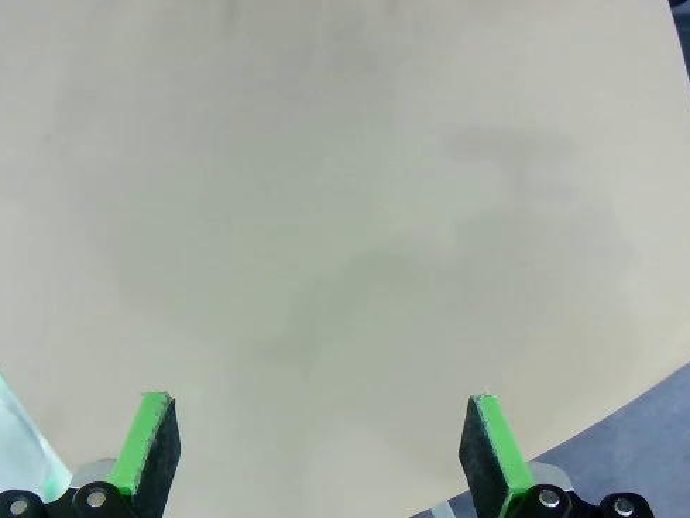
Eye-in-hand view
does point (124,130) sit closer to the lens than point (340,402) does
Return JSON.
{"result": true}
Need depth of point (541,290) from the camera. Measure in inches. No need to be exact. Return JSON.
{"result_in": 15}
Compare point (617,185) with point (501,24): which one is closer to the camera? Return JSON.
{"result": "point (501,24)"}
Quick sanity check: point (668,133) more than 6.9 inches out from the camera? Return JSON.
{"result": true}
